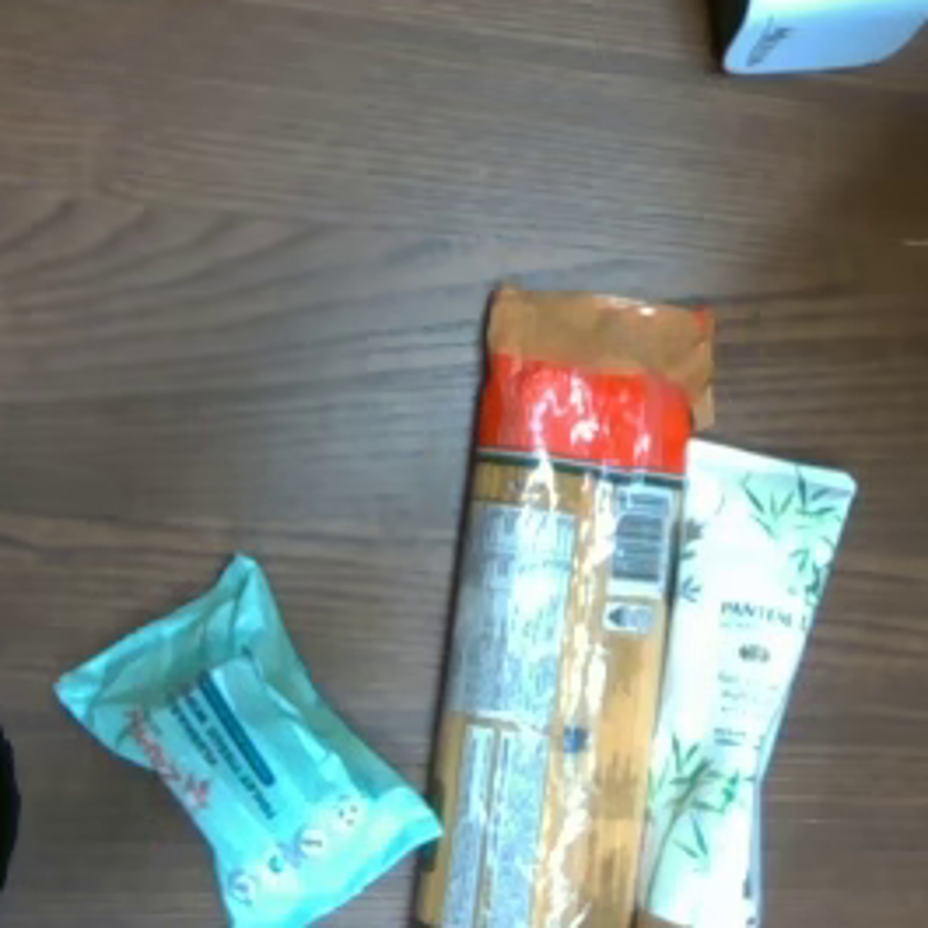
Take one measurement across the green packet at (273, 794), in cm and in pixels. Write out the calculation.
True size ≈ 12.3 cm
Endpoints: (154, 625), (346, 897)
Size in the image = √((346 - 154)² + (897 - 625)²) = 333 px
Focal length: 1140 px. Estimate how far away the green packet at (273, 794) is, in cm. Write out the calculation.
Depth = focal length · true size / size in the image = 1140 · 12.3 / 333 = 42.1 cm
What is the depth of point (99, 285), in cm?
44.6
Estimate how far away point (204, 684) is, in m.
0.41
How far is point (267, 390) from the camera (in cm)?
45.7
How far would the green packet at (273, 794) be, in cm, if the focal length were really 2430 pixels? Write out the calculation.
Depth = focal length · true size / size in the image = 2430 · 12.3 / 333 = 89.8 cm
